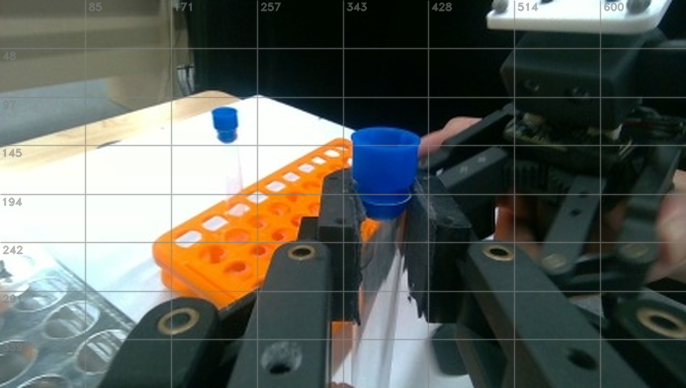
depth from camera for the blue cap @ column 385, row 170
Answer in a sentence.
The blue cap @ column 385, row 170 sits about 90 mm away.
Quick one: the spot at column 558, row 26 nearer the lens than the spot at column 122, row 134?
yes
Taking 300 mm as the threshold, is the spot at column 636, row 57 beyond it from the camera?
no
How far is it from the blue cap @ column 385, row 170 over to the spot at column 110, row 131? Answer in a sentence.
It comes to 498 mm.
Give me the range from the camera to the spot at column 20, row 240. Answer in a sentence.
I'd estimate 180 mm.
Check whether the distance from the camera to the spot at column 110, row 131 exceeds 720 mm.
no
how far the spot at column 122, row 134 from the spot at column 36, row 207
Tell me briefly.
About 188 mm.
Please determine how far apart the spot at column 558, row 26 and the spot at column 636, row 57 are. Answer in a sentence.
The distance is about 29 mm.
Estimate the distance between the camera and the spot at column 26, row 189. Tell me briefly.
Roughly 315 mm.
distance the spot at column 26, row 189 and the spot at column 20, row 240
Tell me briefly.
183 mm
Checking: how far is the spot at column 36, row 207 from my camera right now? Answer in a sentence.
It's about 299 mm away.
